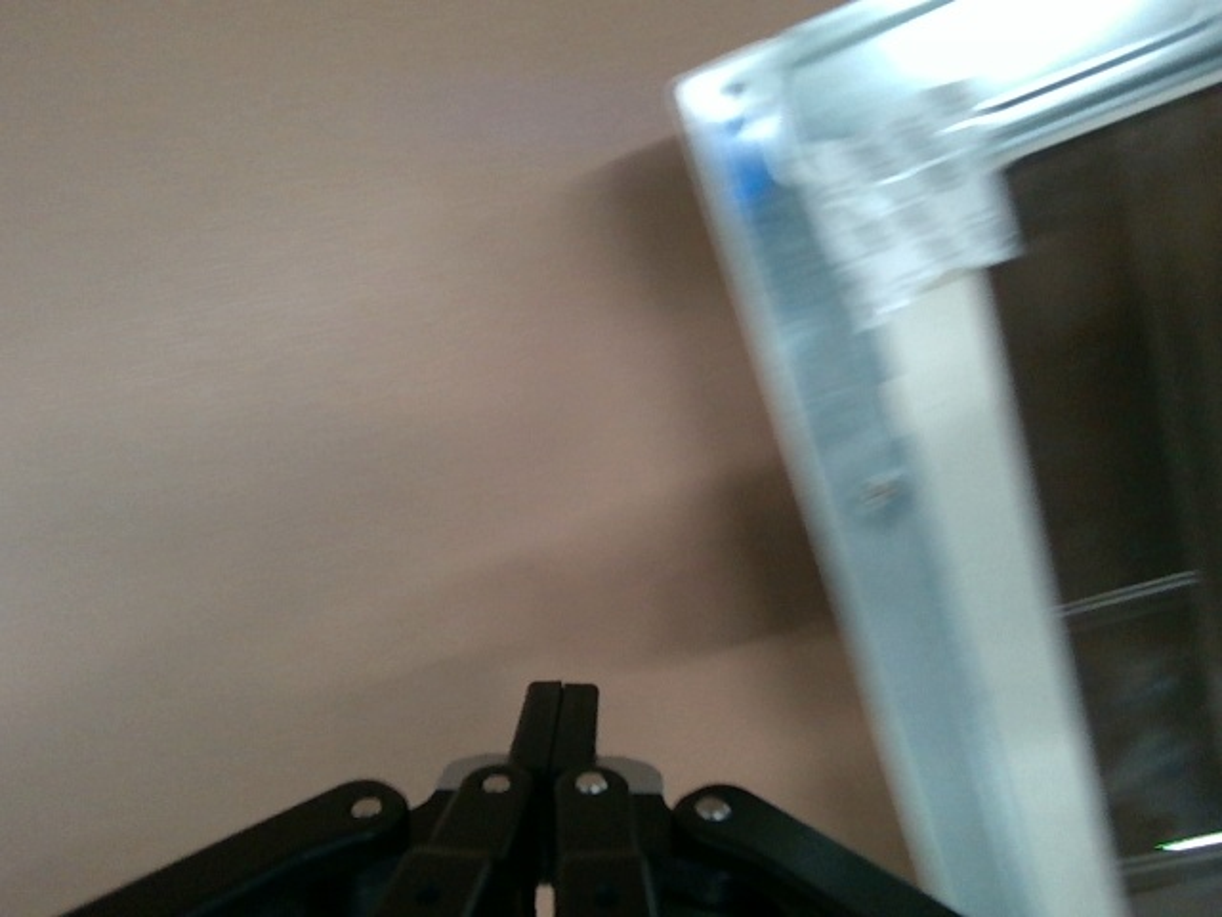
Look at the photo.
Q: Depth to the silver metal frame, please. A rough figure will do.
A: Maybe 7 in.
